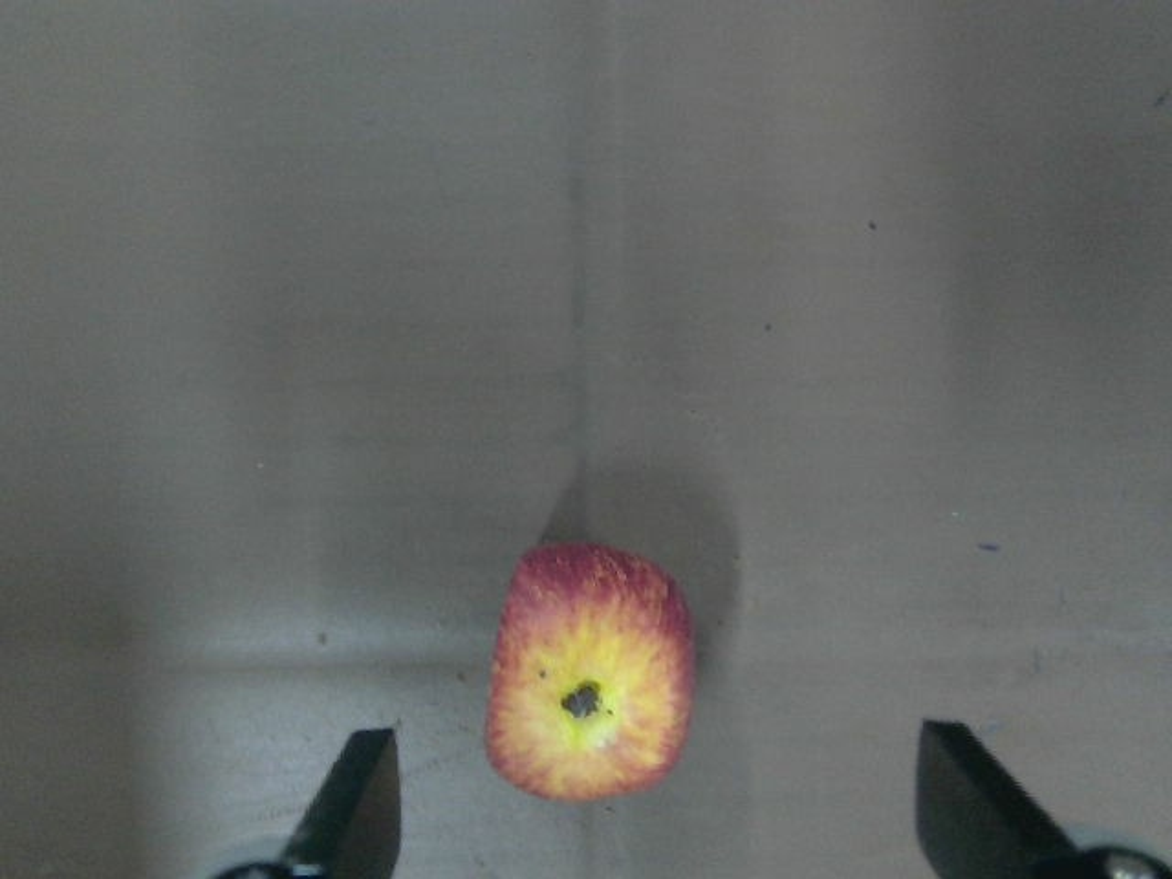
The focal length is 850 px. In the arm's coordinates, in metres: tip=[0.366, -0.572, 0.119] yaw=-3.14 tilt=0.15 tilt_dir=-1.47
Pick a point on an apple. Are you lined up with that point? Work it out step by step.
Apple: pixel (592, 660)
Going straight down, the gripper lands at: (642, 683)
Error right in the picture ≈ -0.012 m
Error up in the picture ≈ 0.006 m
Picture right, in the arm's axes = (cos(yaw), sin(yaw)) = (cos(-3.14), sin(-3.14)) = (-1.000, -0.002)
Picture up, in the arm's axes = (-sin(yaw), cos(yaw)) = (0.002, -1.000)
Move = error right · picture right + error up · picture up = -0.012 · (-1.000, -0.002) + 0.006 · (0.002, -1.000) = (0.012, -0.006) m
Goal = tip + move = (0.366, -0.572) + (0.012, -0.006) = (0.378, -0.578) m
Distance to move = √(0.012² + (-0.006)²) = 0.013 m
Lined up (within 0.02 m)? 0.013 < 0.02, so yes
